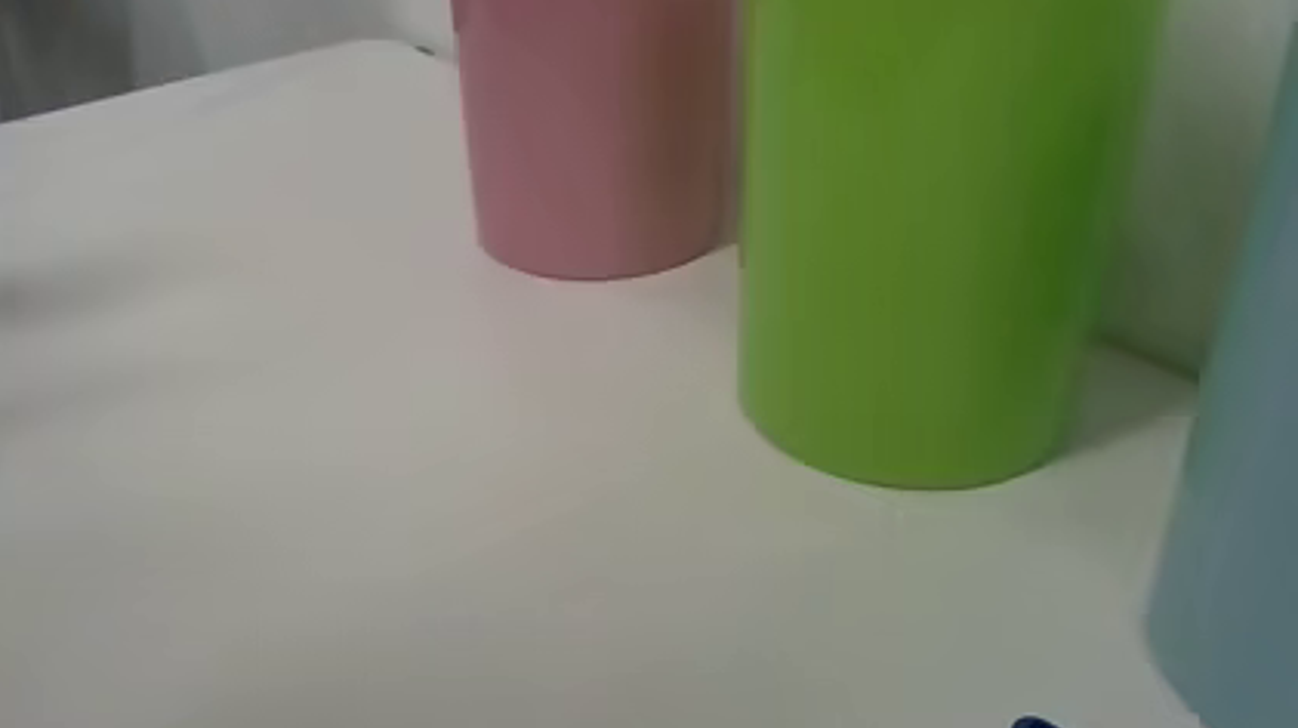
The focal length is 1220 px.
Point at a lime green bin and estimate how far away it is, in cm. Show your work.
Location: (944, 112)
Edges: (747, 171), (1126, 171)
Size in pixels = 1126 - 747 = 379 px
Actual size ≈ 14.0 cm
Distance = focal length · actual size / size in pixels = 1220 · 14.0 / 379 = 45.1 cm
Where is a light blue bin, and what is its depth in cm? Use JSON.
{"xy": [1222, 612], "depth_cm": 37.3}
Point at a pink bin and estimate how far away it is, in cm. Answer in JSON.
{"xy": [590, 1], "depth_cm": 59.5}
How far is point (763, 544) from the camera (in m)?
0.481
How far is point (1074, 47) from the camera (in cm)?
39.9
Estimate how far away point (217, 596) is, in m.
0.471
